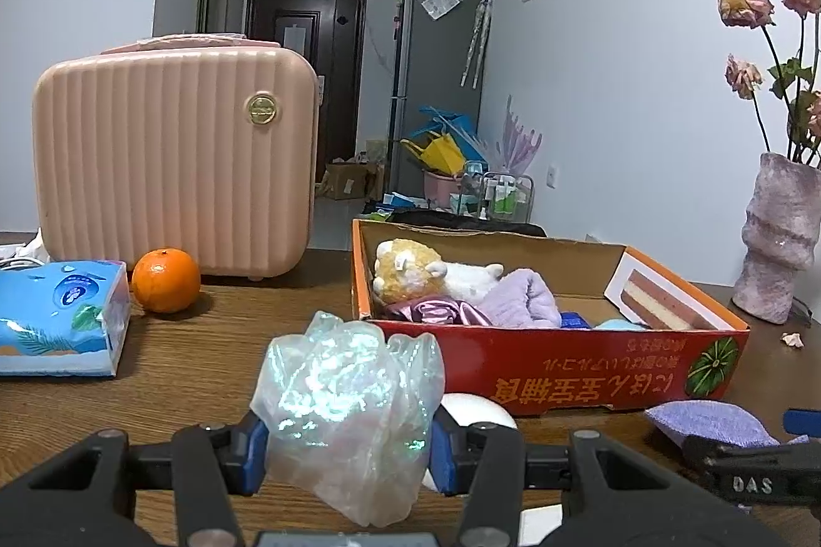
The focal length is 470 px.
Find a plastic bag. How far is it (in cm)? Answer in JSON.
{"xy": [347, 403], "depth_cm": 11.5}
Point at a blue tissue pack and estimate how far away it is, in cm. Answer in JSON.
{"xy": [59, 316], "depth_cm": 27.7}
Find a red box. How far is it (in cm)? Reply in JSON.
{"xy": [688, 353], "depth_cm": 27.7}
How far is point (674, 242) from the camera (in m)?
1.00
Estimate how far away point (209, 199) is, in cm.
42.3
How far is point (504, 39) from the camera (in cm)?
228.3
